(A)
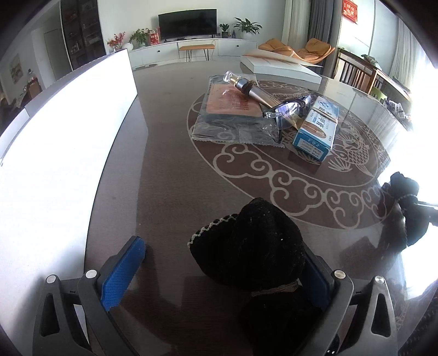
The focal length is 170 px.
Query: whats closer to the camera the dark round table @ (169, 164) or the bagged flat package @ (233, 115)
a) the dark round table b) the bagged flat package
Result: a)
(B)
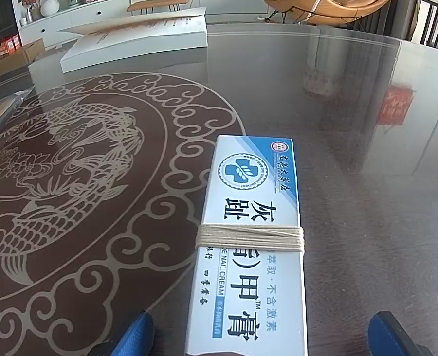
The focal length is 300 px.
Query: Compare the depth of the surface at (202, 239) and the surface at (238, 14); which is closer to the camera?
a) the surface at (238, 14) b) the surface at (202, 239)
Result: b)
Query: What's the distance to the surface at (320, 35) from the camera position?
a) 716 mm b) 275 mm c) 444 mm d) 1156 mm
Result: c)
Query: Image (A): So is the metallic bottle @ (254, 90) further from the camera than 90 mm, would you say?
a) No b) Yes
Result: b)
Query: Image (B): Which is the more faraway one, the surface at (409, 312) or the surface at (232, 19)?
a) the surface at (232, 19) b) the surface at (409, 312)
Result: a)
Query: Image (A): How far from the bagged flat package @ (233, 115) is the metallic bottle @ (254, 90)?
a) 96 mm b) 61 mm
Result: b)
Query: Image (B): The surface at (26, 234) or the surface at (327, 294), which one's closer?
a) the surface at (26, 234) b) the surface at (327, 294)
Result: b)
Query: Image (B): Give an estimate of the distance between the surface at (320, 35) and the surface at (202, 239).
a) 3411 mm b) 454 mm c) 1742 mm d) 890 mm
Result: b)
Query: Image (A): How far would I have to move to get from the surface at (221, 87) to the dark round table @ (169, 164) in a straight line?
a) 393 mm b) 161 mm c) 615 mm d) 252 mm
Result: b)
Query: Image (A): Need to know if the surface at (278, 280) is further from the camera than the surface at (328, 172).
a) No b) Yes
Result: a)
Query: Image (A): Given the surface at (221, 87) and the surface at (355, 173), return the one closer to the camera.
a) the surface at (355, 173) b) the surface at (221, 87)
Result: a)
